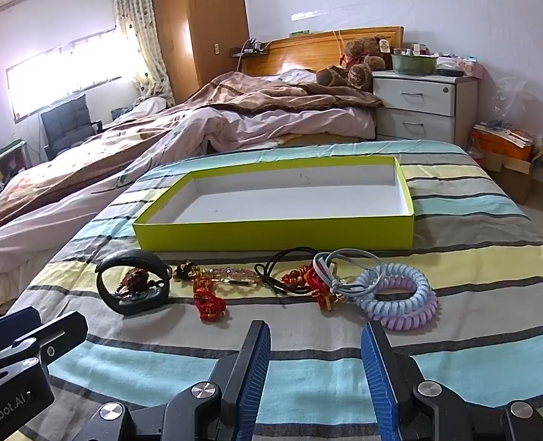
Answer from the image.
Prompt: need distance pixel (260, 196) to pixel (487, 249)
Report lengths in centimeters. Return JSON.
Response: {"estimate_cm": 26.3}

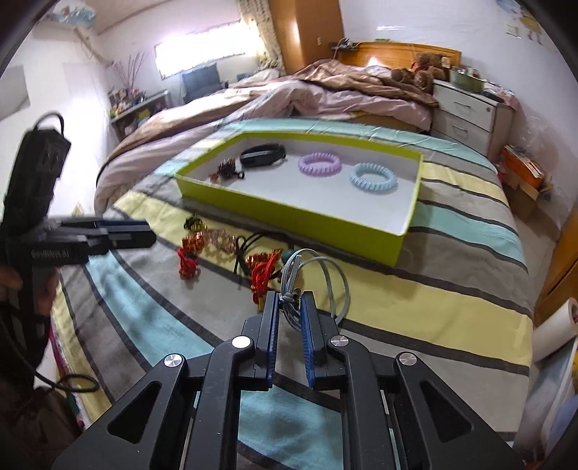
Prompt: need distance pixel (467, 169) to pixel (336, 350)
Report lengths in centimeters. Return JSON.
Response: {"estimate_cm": 32.7}

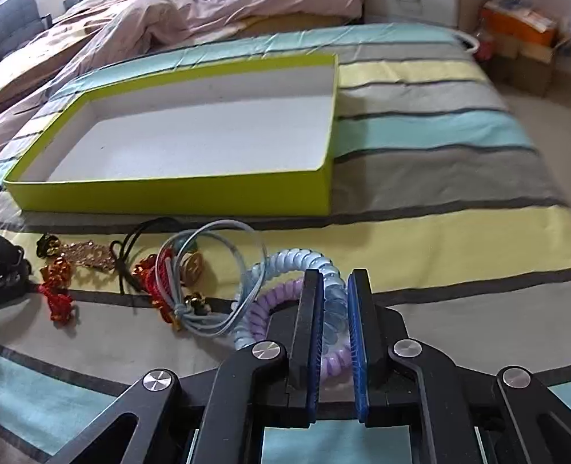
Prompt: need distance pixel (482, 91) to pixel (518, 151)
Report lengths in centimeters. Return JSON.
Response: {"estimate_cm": 8.6}

